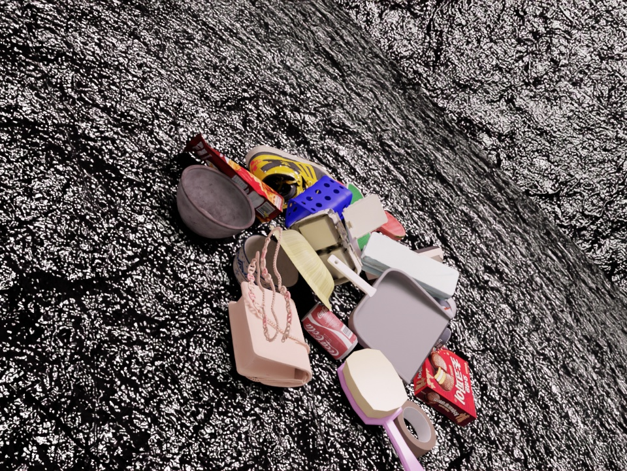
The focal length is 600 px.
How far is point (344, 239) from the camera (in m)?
1.103
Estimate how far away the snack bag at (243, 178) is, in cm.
113.3
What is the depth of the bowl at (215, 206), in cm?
103.8
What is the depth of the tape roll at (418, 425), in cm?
104.1
